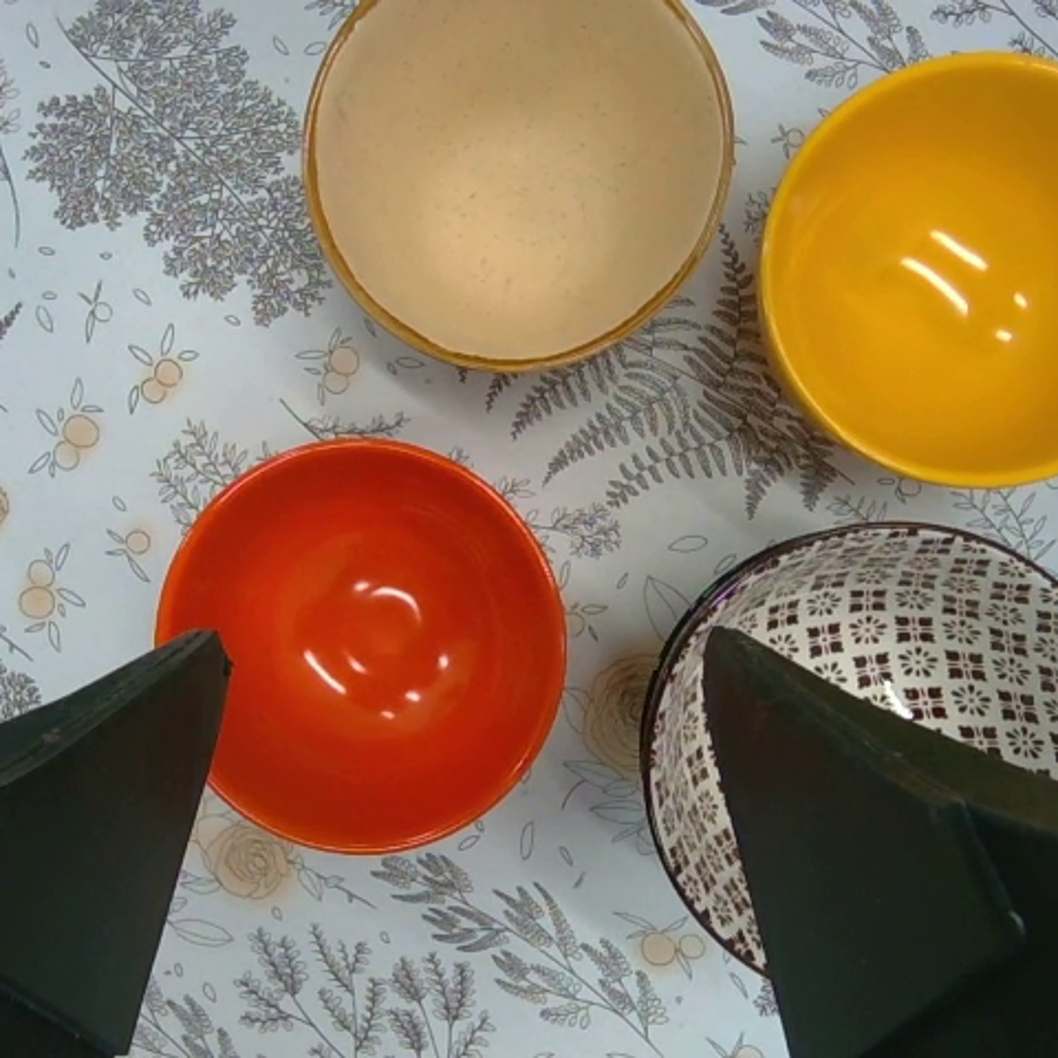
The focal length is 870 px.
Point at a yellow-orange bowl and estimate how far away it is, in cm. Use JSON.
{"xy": [966, 265], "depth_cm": 25.0}
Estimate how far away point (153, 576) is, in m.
0.29
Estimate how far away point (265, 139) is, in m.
0.29
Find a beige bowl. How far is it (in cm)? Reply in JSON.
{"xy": [514, 166], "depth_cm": 27.4}
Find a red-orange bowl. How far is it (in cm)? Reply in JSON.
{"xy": [362, 640], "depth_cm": 27.0}
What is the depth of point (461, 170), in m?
0.28
